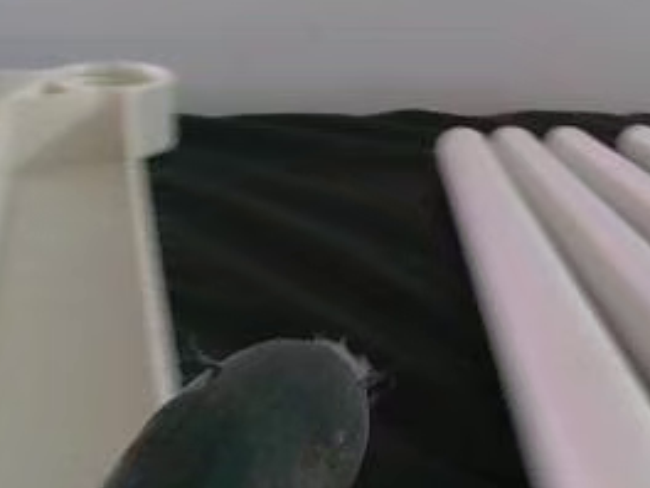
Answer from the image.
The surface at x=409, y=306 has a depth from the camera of 14.7in.
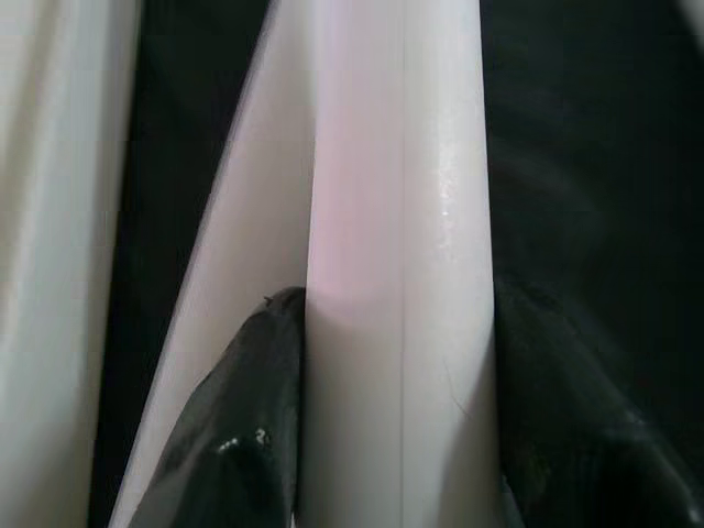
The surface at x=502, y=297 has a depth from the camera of 3.1in.
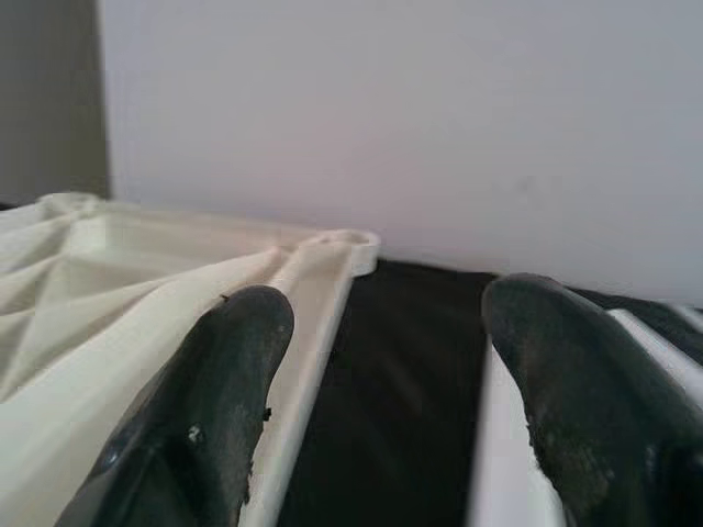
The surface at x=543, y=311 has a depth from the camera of 3.2in.
